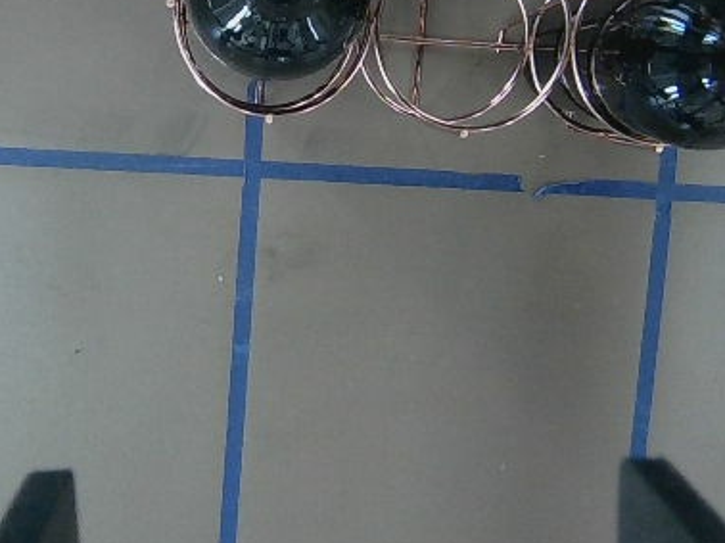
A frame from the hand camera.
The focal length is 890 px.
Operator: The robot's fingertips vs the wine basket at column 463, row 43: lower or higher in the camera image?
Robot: Lower.
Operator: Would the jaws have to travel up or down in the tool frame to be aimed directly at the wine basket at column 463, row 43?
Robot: Up.
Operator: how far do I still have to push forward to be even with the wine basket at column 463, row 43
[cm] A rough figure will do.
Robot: 34 cm.
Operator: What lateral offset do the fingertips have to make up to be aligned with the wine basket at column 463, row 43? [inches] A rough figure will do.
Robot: Right 4 in.
